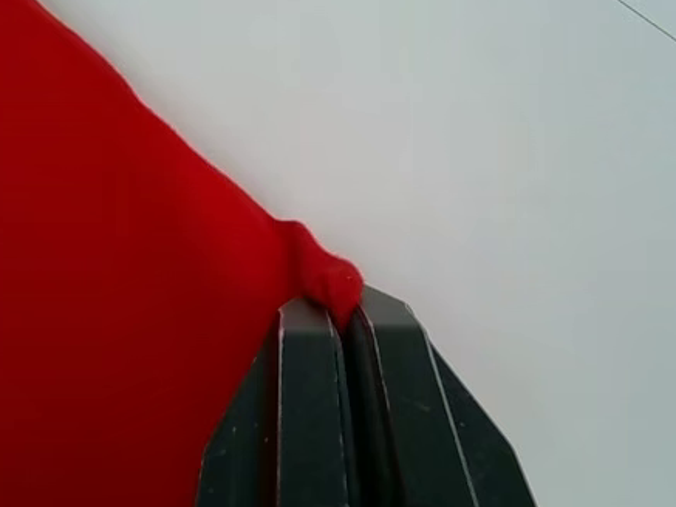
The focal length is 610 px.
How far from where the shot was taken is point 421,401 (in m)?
0.065

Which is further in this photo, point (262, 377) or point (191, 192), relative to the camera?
point (191, 192)

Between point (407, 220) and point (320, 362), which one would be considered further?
point (407, 220)

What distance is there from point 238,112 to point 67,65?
3.7 cm

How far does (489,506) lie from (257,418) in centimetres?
2.5

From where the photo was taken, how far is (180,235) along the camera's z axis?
0.360 feet

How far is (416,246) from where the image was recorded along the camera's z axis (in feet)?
0.404

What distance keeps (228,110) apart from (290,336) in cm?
6.8

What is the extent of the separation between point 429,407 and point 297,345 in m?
0.017

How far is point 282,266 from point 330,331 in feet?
0.114

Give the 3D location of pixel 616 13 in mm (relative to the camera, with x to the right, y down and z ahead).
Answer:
(74, -64, 165)

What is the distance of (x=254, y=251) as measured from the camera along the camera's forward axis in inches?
4.28

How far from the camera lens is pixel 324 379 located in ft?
0.221

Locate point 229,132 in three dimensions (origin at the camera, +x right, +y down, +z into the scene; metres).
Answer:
(-0.022, -0.025, 0.123)

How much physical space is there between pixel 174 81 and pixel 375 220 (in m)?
0.052

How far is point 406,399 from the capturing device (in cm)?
6.5

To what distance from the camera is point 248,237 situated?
4.32 inches

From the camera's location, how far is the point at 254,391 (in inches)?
2.68

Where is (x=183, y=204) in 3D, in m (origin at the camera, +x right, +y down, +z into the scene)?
(-0.029, -0.009, 0.112)

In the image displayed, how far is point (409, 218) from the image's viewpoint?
0.125 m
